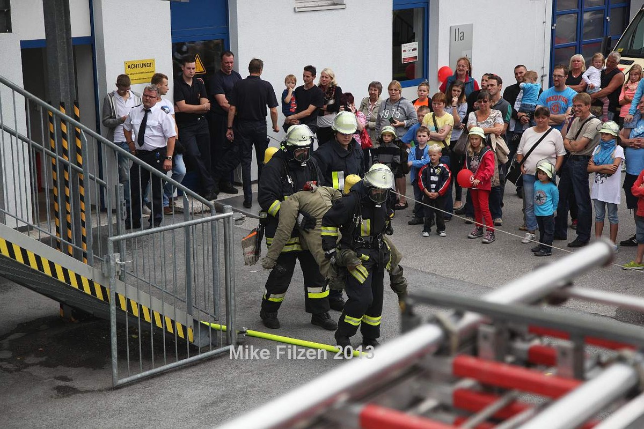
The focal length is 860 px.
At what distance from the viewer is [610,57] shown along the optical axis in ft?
47.8

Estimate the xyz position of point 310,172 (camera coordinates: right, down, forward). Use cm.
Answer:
(-10, -39, 808)

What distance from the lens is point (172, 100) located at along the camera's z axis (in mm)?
12094

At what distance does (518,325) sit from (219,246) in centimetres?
557

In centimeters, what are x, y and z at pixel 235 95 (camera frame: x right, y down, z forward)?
(-121, -167, 1207)

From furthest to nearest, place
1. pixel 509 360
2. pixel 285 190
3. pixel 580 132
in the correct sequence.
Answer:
pixel 580 132 > pixel 285 190 > pixel 509 360

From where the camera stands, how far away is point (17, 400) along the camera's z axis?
22.0 feet

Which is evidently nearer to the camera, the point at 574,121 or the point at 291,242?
the point at 291,242

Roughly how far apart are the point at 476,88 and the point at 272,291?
7507 mm

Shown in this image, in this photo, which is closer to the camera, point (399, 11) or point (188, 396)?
point (188, 396)

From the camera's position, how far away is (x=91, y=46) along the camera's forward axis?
1138 centimetres

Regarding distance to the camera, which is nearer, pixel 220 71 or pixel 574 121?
pixel 574 121

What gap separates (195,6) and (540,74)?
29.2ft

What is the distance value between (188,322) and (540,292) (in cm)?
548

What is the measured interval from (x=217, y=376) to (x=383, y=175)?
2.16m

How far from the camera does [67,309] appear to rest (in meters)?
8.39

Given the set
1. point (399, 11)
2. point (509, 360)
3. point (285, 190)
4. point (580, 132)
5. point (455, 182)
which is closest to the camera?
point (509, 360)

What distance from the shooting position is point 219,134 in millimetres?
12828

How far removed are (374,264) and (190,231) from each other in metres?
1.57

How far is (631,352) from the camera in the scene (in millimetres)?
2018

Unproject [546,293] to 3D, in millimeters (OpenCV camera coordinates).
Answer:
(634, 222, 2441)

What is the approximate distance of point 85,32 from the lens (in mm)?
11258

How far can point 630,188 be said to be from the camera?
1015 centimetres
